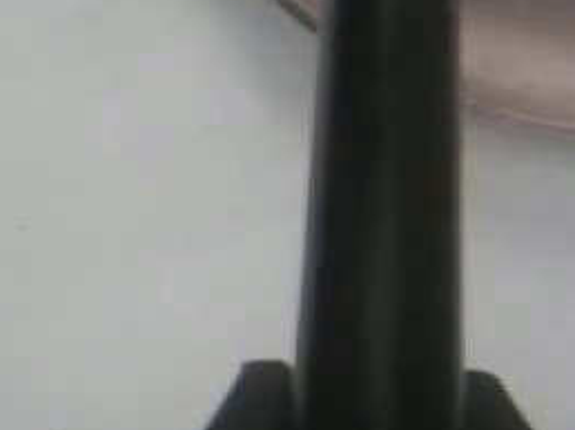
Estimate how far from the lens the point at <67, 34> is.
About 283 millimeters.
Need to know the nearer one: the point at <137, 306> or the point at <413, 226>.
Closer: the point at <413, 226>
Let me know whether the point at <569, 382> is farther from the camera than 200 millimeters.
Yep
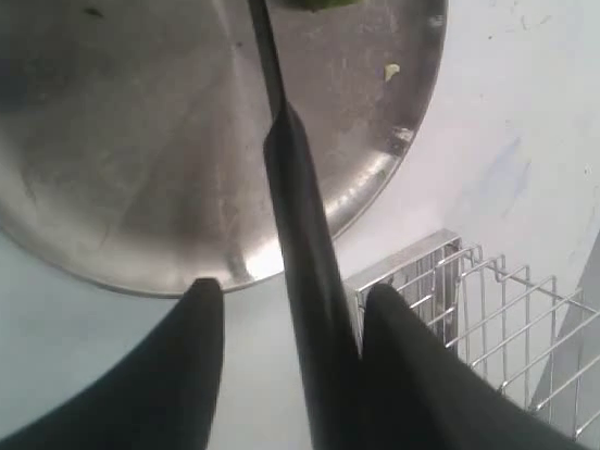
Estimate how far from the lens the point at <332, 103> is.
About 293 millimeters.
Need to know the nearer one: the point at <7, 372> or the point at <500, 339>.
Closer: the point at <7, 372>
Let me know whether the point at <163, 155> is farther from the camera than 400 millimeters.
Nope
